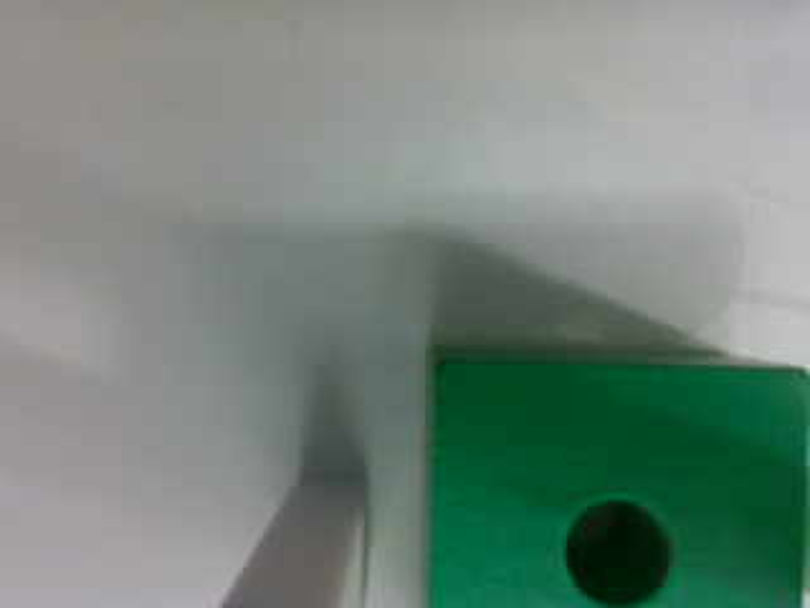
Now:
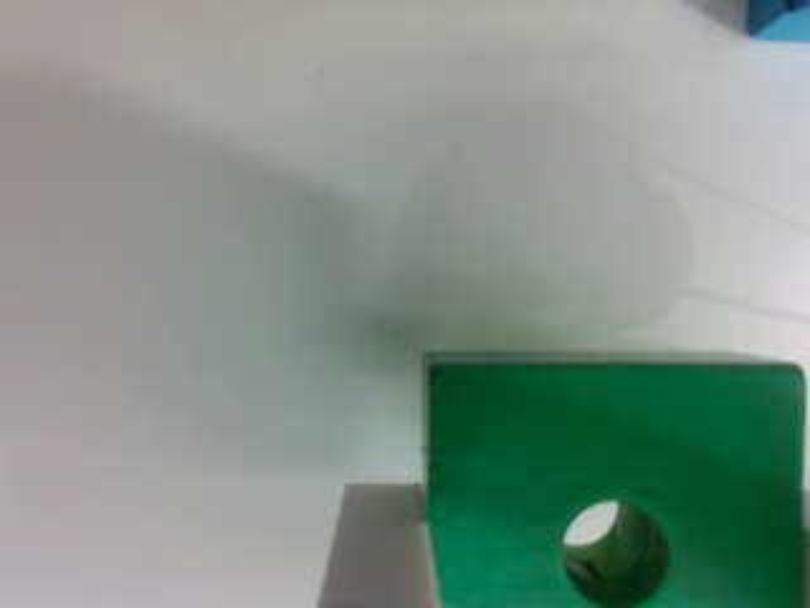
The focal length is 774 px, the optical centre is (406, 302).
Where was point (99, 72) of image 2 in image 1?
[19, 23]
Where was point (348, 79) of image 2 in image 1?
[329, 32]
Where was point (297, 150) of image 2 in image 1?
[265, 121]
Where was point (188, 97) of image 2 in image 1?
[129, 54]
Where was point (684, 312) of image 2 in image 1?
[750, 325]
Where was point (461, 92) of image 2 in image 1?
[471, 49]
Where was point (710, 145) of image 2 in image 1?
[781, 116]
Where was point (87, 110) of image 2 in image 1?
[3, 71]
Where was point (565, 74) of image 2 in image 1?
[601, 27]
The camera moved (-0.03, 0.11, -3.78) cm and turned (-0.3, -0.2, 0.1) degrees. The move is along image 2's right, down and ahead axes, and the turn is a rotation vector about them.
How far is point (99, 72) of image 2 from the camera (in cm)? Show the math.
In image 1: (19, 23)
Lens distortion: small
With the camera's turn undone = (19, 23) rotated by (0.3, 0.2, -0.1) degrees = (21, 20)
Parallax in x = 21 − 99 = -78 px
Pixels from centre = 21 − 406 = -385 px
Depth = (focal length × move right − pixels from centre × move ahead) ÷ parallax = (774 × (-0.03) − (-385) × (-3.78)) ÷ (-78) = (-23.22 − 1455.3) ÷ (-78) = -1478.52 ÷ (-78) = 19.0 cm
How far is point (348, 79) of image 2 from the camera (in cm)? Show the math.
In image 1: (329, 32)
Lens distortion: small
With the camera's turn undone = (329, 32) rotated by (0.3, 0.2, -0.1) degrees = (331, 28)
Parallax in y = 28 − 79 = -51 px
Pixels from centre = 28 − 302 = -274 px
Depth = (focal length × move down − pixels from centre × move ahead) ÷ parallax = (774 × 0.11 − (-274) × (-3.78)) ÷ (-51) = (85.14 − 1035.72) ÷ (-51) = -950.58 ÷ (-51) = 18.6 cm
